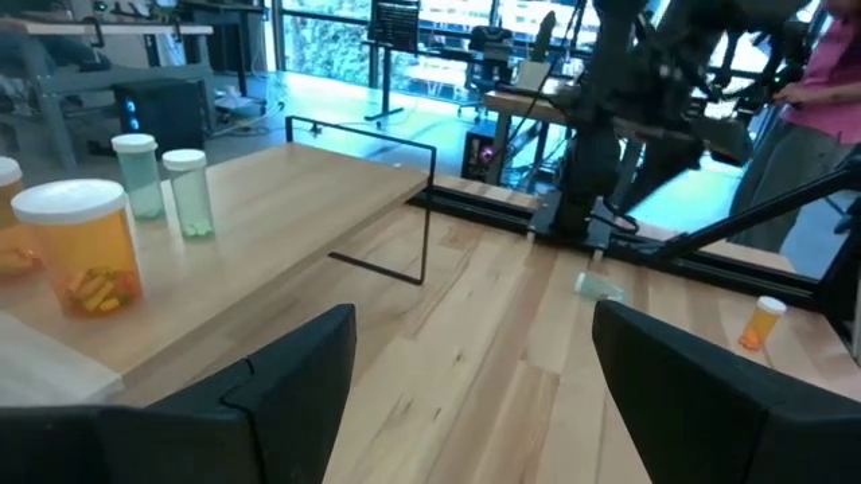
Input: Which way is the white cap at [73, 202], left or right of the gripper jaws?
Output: left
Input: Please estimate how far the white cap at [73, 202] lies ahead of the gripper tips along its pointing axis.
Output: approximately 11.2 centimetres
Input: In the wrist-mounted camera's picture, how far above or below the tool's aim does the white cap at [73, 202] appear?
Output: up by 0.3 centimetres
